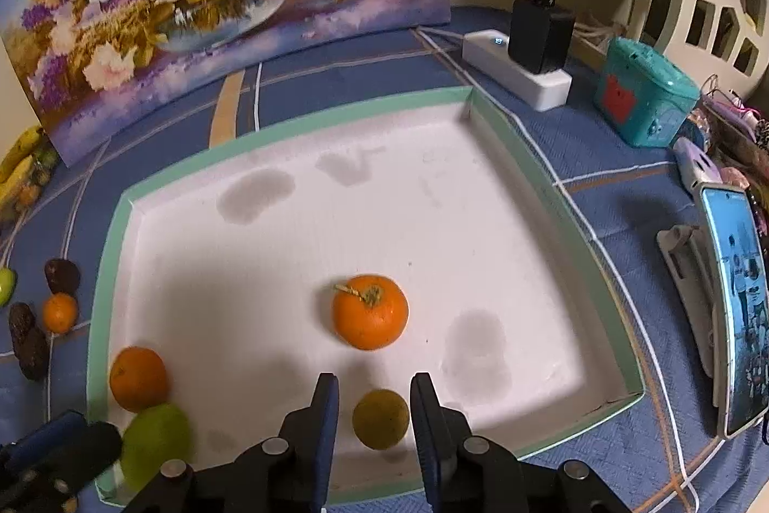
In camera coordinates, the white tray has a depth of 20cm.
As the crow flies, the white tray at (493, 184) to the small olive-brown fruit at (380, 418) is 16cm.
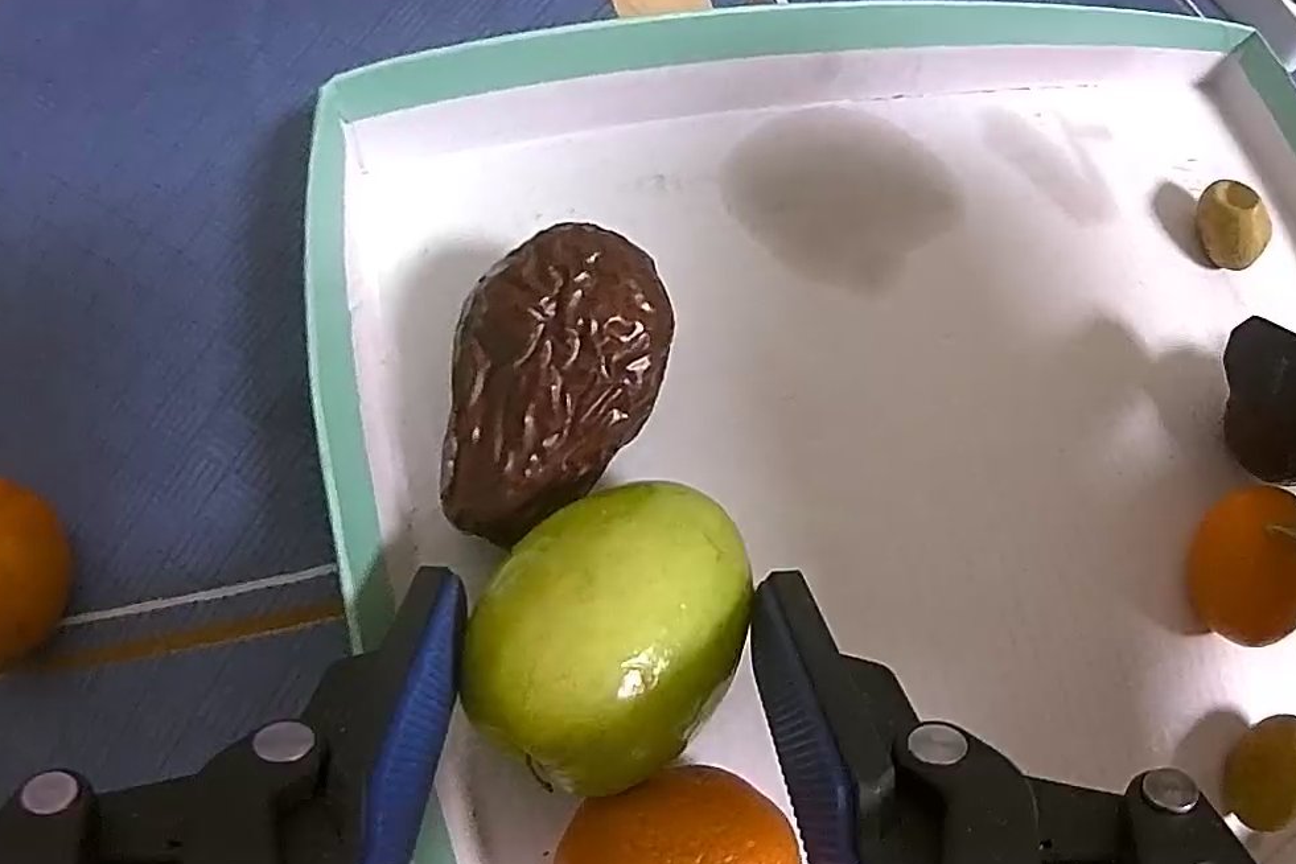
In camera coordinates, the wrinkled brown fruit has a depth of 13cm.
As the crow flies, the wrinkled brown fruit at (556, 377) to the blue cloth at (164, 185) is 11cm.
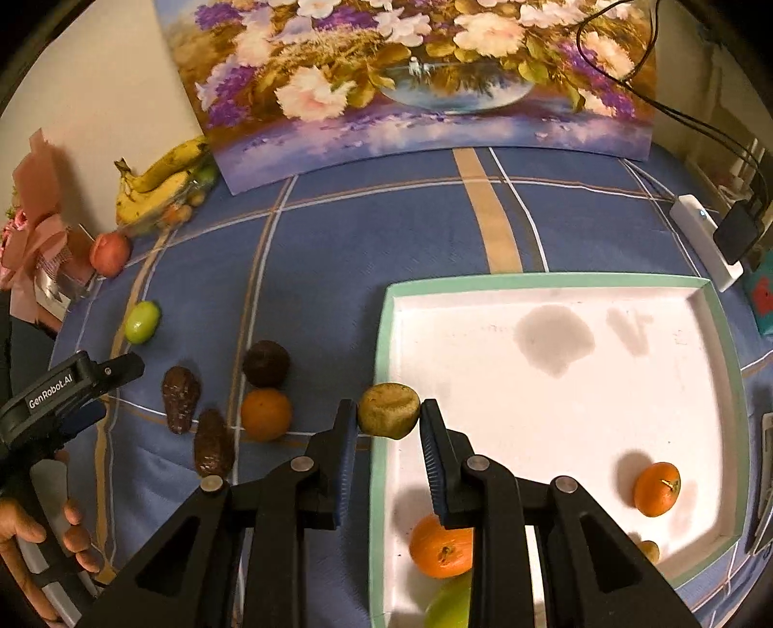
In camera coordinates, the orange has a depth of 17cm.
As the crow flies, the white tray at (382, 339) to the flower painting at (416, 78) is 28cm.
